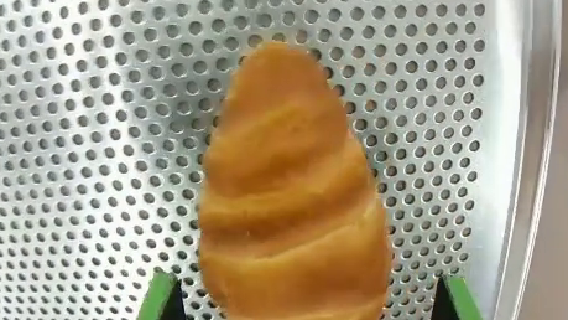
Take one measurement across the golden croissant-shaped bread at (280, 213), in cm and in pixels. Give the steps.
True size ~ 6.4 cm
Opposite edges: (198, 213), (386, 213)
Apparent size = 386 - 198 = 188 px
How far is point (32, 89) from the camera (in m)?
0.150
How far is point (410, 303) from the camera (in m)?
0.204
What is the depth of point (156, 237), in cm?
17.8
